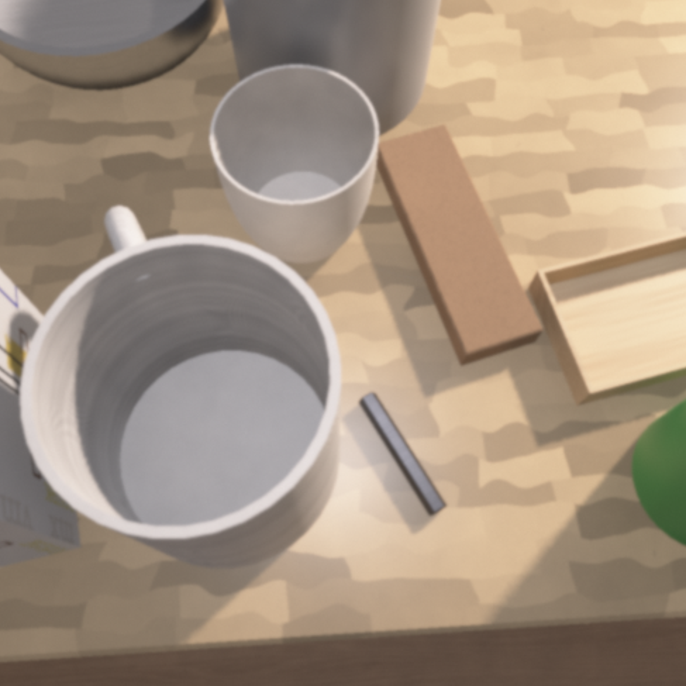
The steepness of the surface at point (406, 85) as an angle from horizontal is 89°.
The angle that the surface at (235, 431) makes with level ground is 0°.
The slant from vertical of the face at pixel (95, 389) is 0°.
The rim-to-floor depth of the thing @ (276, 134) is 0.058 m.
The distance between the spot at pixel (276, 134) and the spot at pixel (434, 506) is 0.169 m.
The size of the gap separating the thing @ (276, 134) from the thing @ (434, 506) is 0.062 m.
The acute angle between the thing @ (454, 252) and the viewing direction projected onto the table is 20°.
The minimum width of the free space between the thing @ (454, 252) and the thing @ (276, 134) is 0.013 m.
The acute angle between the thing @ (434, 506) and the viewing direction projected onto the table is 32°.
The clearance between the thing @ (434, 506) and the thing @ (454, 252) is 0.037 m.
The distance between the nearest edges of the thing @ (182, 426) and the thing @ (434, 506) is 0.011 m.
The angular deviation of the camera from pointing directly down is 22°.
